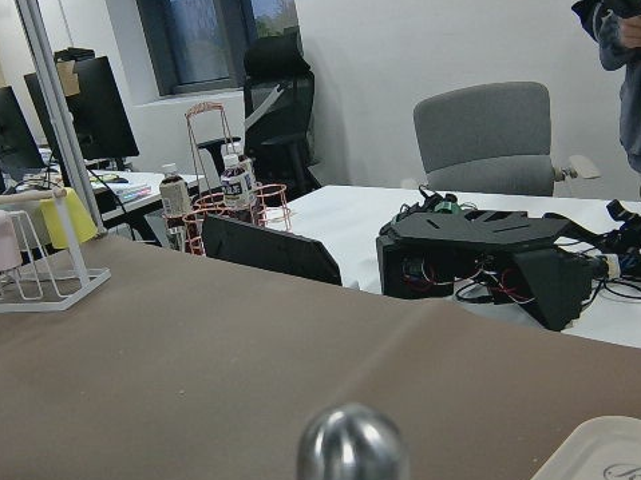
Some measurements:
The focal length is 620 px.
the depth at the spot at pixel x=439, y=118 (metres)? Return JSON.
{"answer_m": 2.164}
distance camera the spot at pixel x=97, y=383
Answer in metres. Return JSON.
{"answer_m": 0.703}
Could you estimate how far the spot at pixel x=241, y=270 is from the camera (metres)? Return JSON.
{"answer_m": 0.956}
